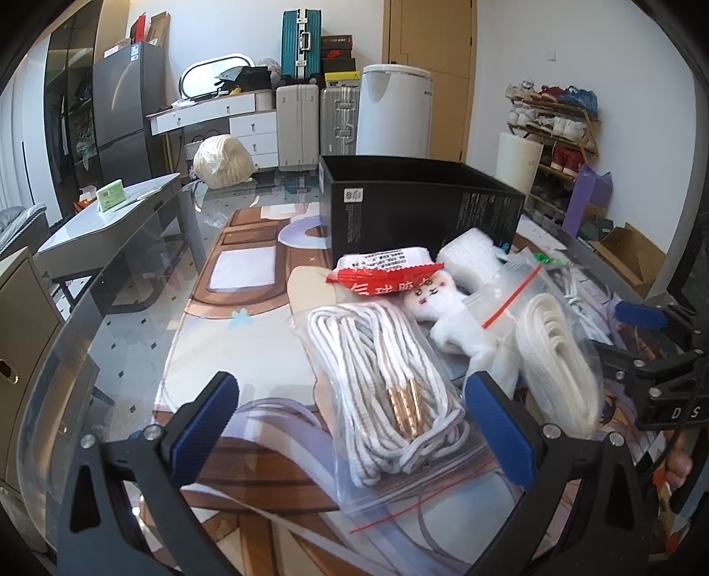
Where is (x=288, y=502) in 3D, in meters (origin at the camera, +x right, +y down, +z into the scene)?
(-0.027, 0.087, 0.087)

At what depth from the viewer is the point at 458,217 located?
0.19 m

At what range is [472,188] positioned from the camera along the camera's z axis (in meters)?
0.18

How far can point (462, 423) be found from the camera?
0.11 m

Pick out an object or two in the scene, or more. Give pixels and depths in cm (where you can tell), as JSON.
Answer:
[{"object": "reflective glass tabletop", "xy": [124, 319]}, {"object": "fuzzy white plush toy", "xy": [443, 310], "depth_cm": 15.0}, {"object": "matt black cardboard box", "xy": [421, 208], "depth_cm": 18.3}, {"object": "crinkly red-and-white foil-like packet", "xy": [384, 273], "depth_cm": 15.1}]

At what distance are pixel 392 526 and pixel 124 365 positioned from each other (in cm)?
18.6

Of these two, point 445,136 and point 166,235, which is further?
point 445,136

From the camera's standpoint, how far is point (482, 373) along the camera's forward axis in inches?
3.95

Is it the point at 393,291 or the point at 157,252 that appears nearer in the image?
the point at 393,291

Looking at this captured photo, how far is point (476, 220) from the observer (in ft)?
0.65

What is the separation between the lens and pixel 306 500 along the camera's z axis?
8.9 cm

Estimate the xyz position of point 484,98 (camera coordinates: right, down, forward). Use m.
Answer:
(1.223, -1.835, 1.831)

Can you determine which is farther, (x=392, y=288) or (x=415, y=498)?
(x=392, y=288)

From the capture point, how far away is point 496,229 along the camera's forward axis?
0.21m

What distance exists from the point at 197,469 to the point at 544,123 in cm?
193.2

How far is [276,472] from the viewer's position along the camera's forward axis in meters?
0.10

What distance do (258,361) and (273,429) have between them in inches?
1.74

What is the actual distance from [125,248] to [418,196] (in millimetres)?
359
